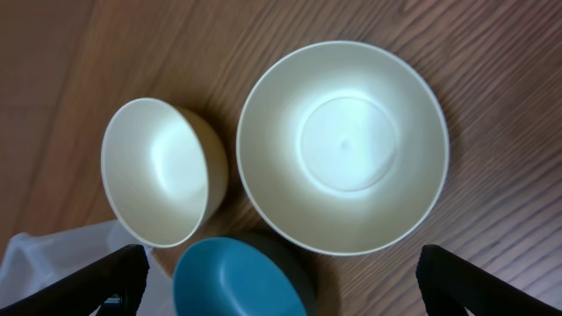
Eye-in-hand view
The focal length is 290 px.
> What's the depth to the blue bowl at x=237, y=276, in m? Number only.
0.360
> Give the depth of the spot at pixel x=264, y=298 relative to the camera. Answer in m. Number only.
0.347
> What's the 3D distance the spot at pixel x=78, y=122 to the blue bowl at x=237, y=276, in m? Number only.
0.373
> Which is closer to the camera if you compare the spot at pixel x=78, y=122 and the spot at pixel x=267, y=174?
spot at pixel x=267, y=174
